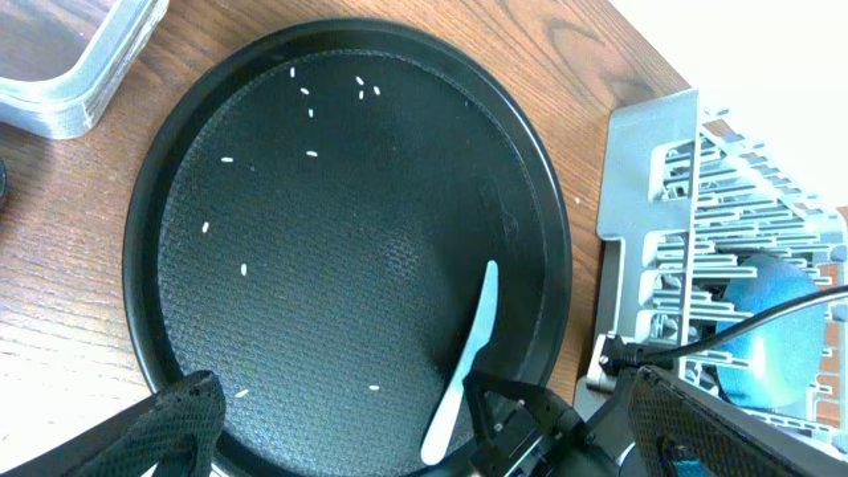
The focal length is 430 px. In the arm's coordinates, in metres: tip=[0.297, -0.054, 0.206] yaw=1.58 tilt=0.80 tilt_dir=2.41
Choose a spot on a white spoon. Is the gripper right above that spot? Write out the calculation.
White spoon: at (472, 337)
Spot straight below the gripper: (233, 320)
Gap right in the image: about 0.192 m
Gap up in the image: about -0.021 m
Image right, in the arm's axes = (cos(yaw), sin(yaw)) = (cos(1.58), sin(1.58)) = (-0.009, 1.000)
Image up, in the arm's axes = (-sin(yaw), cos(yaw)) = (-1.000, -0.009)
Move = gap right * image right + gap up * image up = 0.192 * (-0.009, 1.000) + (-0.021) * (-1.000, -0.009) = (0.019, 0.192) m
New position = tip + move = (0.297, -0.054) + (0.019, 0.192) = (0.316, 0.138) m
Distance to move = sqrt(0.019^2 + 0.192^2) = 0.193 m
Lined up (within 0.02 m)? 0.193 >= 0.02, so no
